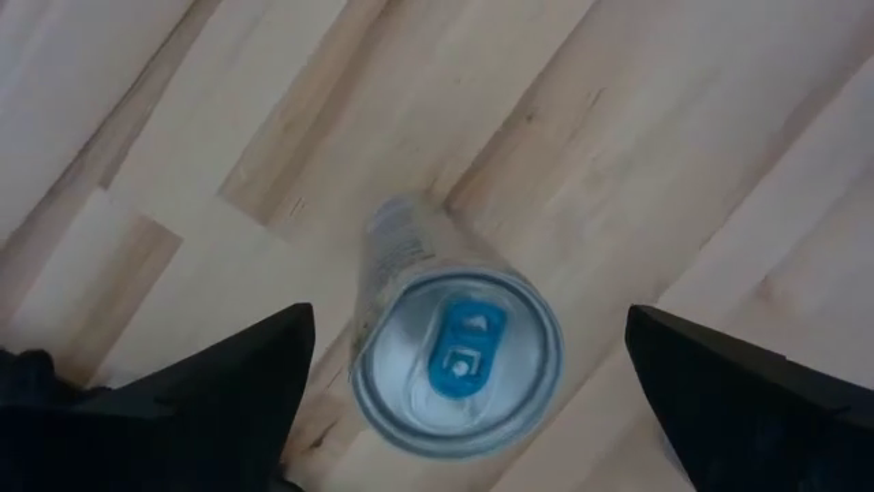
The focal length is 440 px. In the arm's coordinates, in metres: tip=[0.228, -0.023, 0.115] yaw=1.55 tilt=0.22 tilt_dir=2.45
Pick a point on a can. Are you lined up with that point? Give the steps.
Can: at (456, 364)
Going straight down, the gripper lands at: (480, 327)
Error right in the picture ≈ -0.007 m
Error up in the picture ≈ -0.007 m
Picture right, in the arm's axes = (cos(yaw), sin(yaw)) = (cos(1.55), sin(1.55)) = (0.021, 1.000)
Picture up, in the arm's axes = (-sin(yaw), cos(yaw)) = (-1.000, 0.021)
Move = error right × picture right + error up × picture up = -0.007 × (0.021, 1.000) + (-0.007) × (-1.000, 0.021) = (0.007, -0.007) m
Target = tip + move = (0.228, -0.023) + (0.007, -0.007) = (0.235, -0.030) m
Distance to move = √(0.007² + (-0.007)²) = 0.010 m
Lined up (within 0.02 m)? 0.010 < 0.02, so yes
